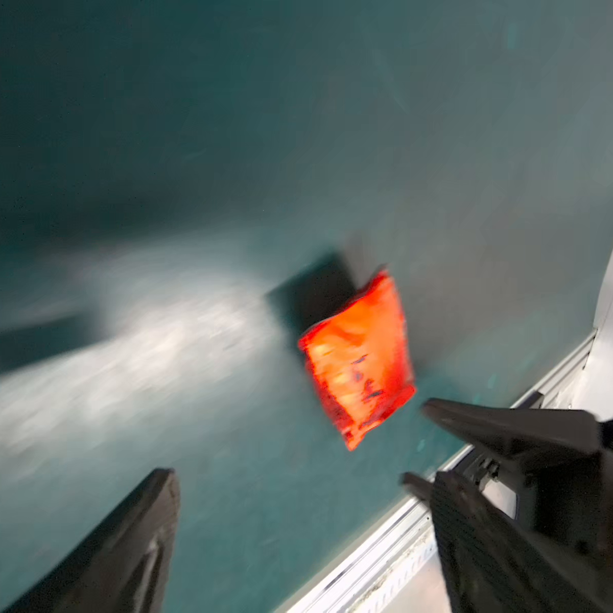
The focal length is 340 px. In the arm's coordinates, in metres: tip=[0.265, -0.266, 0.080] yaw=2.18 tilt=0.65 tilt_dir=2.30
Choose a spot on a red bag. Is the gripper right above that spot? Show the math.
Red bag: at (354, 348)
Where the gripper would land: (208, 369)
Gap right in the image ≈ 0.063 m
Gap up in the image ≈ -0.002 m
Image right, in the arm's axes = (cos(yaw), sin(yaw)) = (cos(2.18), sin(2.18)) = (-0.572, 0.820)
Image up, in the arm's axes = (-sin(yaw), cos(yaw)) = (-0.820, -0.572)
Move = gap right · image right + gap up · image up = 0.063 · (-0.572, 0.820) + (-0.002) · (-0.820, -0.572) = (-0.034, 0.053) m
Target = tip + move = (0.265, -0.266) + (-0.034, 0.053) = (0.231, -0.213) m
Length of the move = √((-0.034)² + 0.053²) = 0.063 m
Lined up (within 0.02 m)? 0.063 ≥ 0.02, so no
